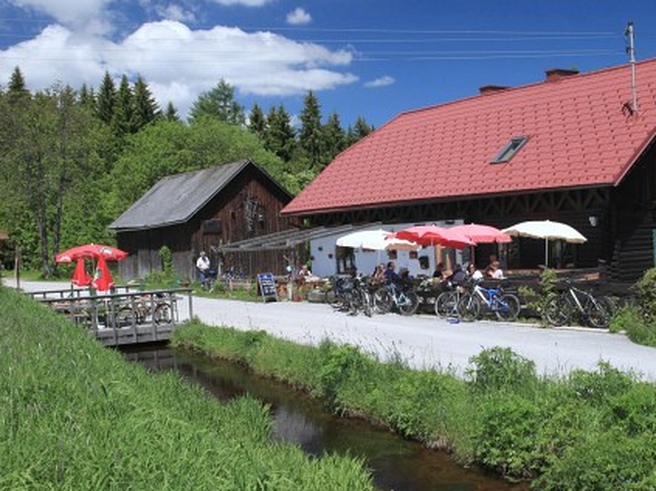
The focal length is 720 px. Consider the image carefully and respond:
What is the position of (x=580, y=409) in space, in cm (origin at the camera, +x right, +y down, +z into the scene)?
(274, 178, 759)

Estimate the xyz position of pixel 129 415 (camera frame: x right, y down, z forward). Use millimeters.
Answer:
(-1779, 1539, 6625)

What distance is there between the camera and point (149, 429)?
20.6 ft

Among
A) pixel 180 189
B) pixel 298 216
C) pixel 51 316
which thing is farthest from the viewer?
pixel 180 189

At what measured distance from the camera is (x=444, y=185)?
75.3 feet

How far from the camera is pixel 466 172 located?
22777mm

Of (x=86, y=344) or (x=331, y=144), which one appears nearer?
(x=86, y=344)

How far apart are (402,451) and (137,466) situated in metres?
4.54

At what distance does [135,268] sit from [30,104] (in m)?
11.5

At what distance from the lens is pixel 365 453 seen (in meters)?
8.97

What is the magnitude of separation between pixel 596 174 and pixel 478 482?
12481 millimetres

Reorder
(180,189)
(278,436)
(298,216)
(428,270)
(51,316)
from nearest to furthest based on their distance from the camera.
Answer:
(278,436) < (51,316) < (428,270) < (298,216) < (180,189)

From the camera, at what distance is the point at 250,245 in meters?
30.2

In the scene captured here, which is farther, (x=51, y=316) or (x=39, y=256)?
(x=39, y=256)

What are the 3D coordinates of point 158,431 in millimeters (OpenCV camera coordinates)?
(-1409, 1561, 6140)

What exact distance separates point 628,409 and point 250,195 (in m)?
32.7

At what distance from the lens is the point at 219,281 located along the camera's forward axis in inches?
1255

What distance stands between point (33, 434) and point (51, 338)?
5421mm

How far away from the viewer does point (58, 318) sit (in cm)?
1530

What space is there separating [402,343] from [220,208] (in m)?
24.8

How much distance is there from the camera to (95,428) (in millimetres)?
6140

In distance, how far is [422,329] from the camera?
54.5 ft

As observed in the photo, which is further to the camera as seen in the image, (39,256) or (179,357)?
(39,256)
